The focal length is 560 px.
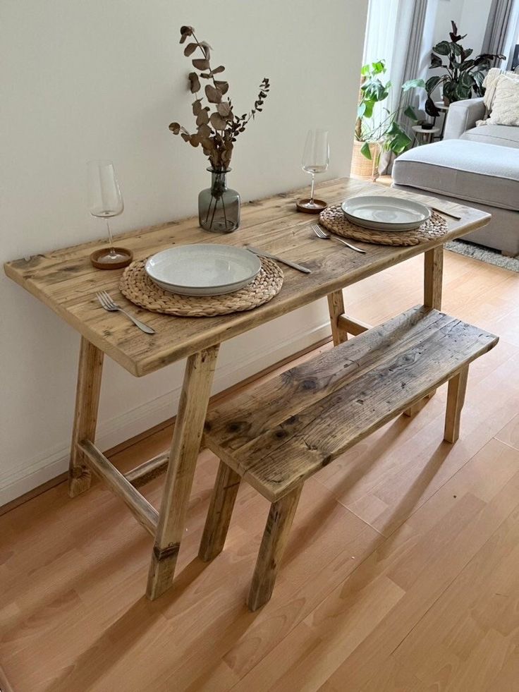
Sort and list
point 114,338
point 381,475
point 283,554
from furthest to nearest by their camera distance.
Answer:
point 381,475
point 283,554
point 114,338

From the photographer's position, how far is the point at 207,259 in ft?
4.43

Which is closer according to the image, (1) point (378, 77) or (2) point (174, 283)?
(2) point (174, 283)

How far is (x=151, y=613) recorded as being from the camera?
54.7 inches

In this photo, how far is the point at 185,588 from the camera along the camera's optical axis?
1.46 meters

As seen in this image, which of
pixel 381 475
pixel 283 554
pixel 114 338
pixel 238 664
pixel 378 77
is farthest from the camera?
pixel 378 77

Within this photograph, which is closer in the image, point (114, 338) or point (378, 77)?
point (114, 338)

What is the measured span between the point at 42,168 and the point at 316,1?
1048 mm

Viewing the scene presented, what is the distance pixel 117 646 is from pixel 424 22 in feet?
16.4

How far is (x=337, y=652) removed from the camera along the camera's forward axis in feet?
4.33

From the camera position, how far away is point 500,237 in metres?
3.36

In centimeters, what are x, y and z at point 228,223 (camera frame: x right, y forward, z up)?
(-9, 157, 34)

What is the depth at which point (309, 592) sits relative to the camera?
1454mm

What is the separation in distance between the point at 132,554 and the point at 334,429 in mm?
659

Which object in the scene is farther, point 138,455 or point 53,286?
point 138,455

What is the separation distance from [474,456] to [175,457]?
3.69 feet

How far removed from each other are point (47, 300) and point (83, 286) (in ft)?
0.29

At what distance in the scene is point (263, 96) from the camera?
1.52 metres

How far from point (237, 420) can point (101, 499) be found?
581 mm

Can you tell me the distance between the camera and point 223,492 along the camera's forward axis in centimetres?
144

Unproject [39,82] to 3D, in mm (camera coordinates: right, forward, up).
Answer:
(-498, 1276, 596)

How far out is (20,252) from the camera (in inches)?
55.2

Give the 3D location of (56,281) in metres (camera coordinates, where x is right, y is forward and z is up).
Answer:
(-0.46, 1.28, 0.15)
